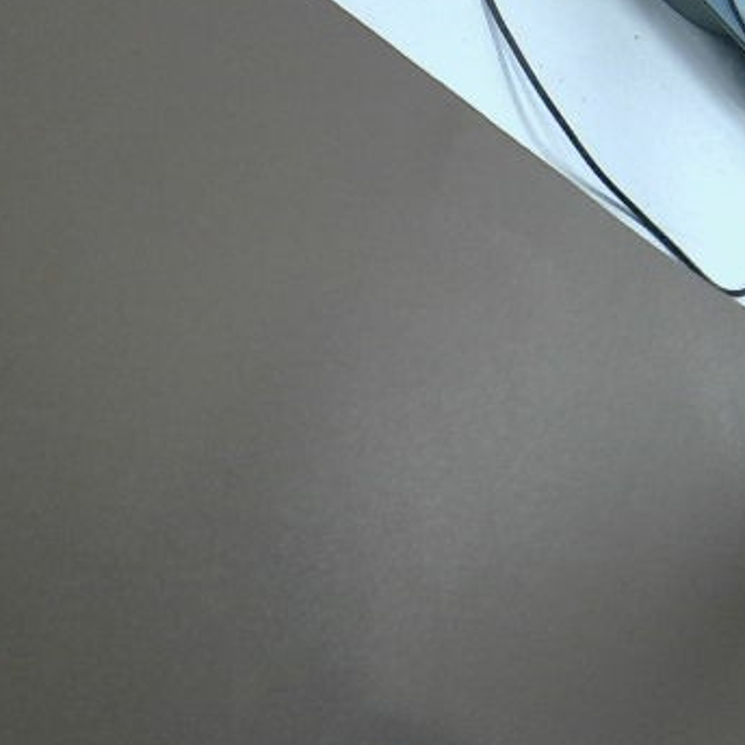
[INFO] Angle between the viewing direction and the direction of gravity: 38 deg
